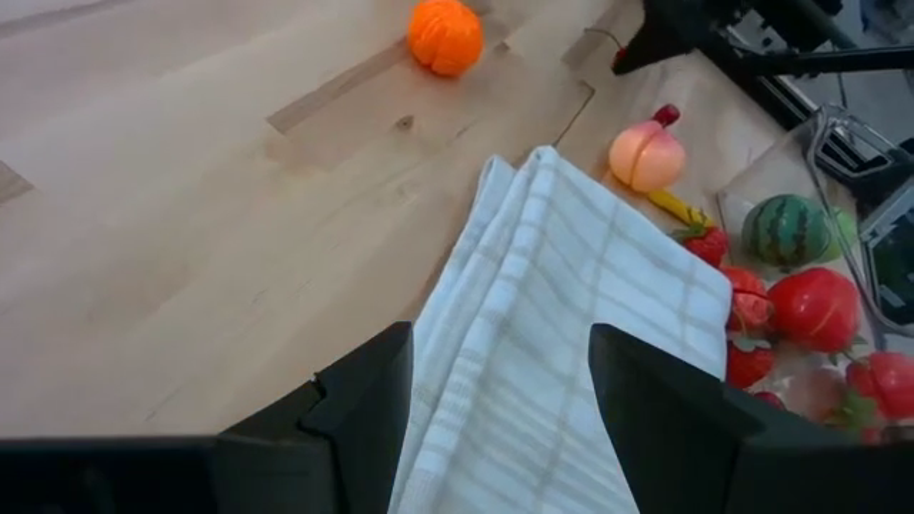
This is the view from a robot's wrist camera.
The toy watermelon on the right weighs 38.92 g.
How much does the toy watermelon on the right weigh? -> The toy watermelon weighs 38.92 g.
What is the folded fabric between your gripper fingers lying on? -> A wooden surface
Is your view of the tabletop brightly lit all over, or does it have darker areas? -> The light is uneven, with a brighter area at the left and dimmer areas elsewhere.
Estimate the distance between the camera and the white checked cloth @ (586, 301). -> 9.8 in
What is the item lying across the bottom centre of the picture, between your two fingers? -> Cloth
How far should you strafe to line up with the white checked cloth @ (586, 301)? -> right 2.2 in
